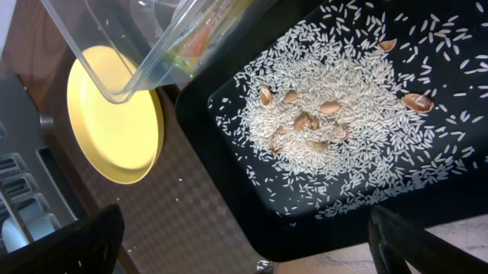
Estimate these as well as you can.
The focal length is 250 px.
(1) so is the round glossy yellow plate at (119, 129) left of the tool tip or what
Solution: Yes
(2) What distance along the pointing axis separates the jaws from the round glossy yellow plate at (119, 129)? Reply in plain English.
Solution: For the fingertips to be even with the round glossy yellow plate at (119, 129), the arm must advance 0.250 m.
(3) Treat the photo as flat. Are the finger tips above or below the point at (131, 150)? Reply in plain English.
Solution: The finger tips appear below the point at (131, 150) in the photo.
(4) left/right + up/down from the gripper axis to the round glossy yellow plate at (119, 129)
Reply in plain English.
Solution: To center the round glossy yellow plate at (119, 129) on the tool axis, the gripper moves 0.176 m to the left and 0.067 m down.
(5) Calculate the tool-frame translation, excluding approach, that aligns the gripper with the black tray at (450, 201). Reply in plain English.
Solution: In the gripper's frame, pointing the fingers straight at the black tray at (450, 201) calls for a shift of 0.149 m to the right and 0.044 m down.
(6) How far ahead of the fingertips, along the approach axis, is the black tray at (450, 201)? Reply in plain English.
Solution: Only counting the approach direction, the black tray at (450, 201) is forward of the fingertip plane by 0.069 m.
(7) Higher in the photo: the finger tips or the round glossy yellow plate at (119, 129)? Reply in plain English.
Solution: The round glossy yellow plate at (119, 129) is higher in the photo.
